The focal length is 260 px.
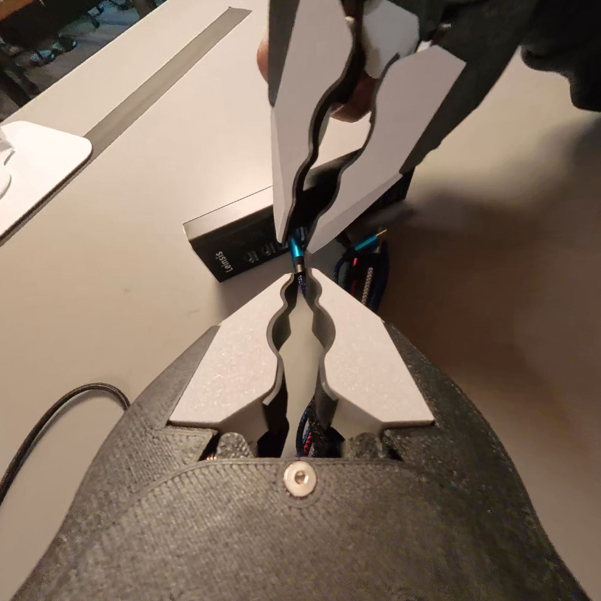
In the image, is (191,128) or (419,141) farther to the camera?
(191,128)

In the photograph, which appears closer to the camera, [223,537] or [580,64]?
[223,537]

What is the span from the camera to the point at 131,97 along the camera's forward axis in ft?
1.114

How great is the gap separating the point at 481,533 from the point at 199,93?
43.7cm

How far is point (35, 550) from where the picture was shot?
0.143m

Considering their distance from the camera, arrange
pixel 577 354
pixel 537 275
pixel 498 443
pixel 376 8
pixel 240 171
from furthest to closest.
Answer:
pixel 240 171 > pixel 537 275 > pixel 577 354 > pixel 376 8 > pixel 498 443

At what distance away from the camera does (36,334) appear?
7.97 inches

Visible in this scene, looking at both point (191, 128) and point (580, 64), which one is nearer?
point (580, 64)

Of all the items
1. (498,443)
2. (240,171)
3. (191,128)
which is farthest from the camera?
(191,128)

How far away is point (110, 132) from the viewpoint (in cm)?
31.0

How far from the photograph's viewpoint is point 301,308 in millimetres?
189

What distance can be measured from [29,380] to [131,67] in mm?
435

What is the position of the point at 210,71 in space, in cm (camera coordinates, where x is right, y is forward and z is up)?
(-11.9, 34.6, 30.0)

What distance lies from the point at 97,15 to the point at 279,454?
187.65 inches

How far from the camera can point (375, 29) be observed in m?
0.114

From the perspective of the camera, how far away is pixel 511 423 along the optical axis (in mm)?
147

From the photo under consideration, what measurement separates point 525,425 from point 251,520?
0.169 meters

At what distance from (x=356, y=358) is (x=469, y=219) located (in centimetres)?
18.8

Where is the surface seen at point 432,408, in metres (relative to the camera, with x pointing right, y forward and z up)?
(0.034, 0.067, -0.028)

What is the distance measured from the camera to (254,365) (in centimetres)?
7.9

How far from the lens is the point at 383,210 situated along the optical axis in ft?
0.717

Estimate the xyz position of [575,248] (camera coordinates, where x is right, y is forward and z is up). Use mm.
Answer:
(194, 187, 36)

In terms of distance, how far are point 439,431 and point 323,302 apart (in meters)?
0.059
